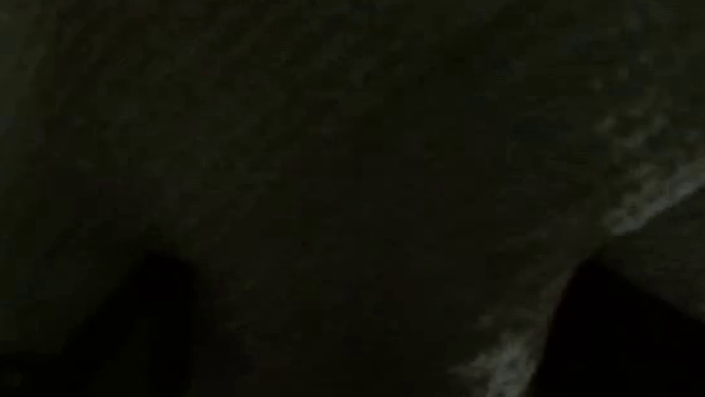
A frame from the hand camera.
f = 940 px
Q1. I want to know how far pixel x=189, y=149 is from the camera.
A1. 0.130 m

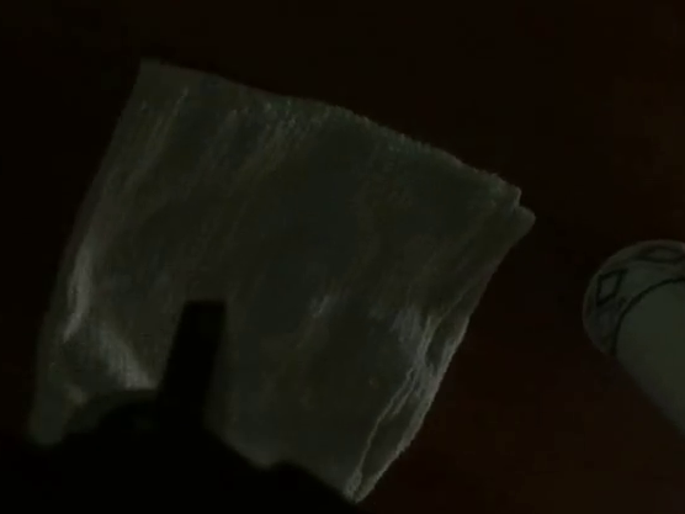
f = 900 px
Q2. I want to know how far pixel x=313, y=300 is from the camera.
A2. 0.432 m

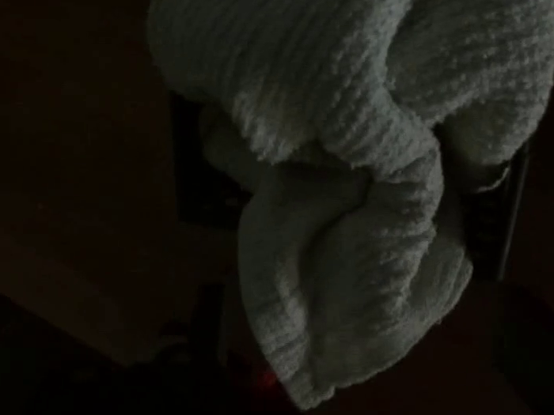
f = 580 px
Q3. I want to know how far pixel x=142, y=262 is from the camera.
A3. 0.449 m

